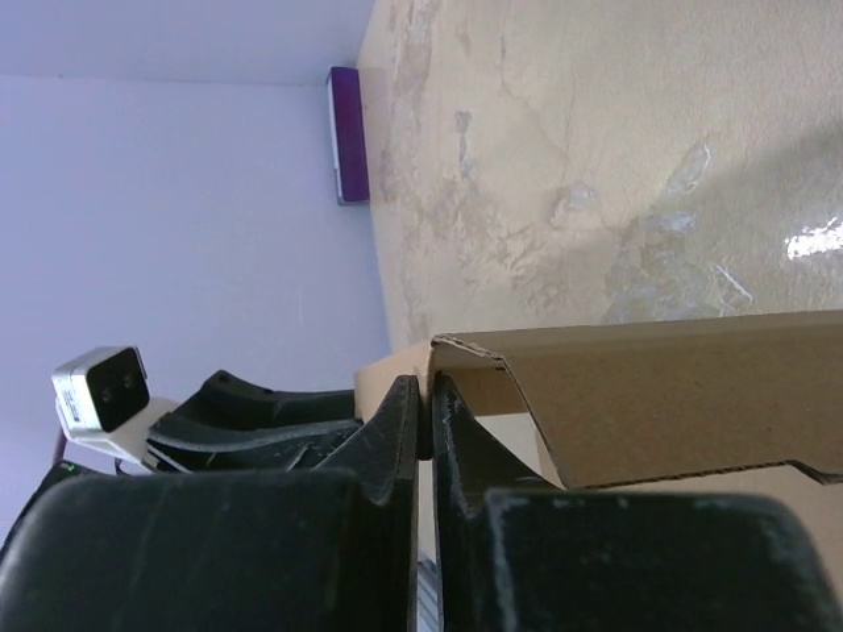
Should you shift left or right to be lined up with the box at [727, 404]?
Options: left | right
right

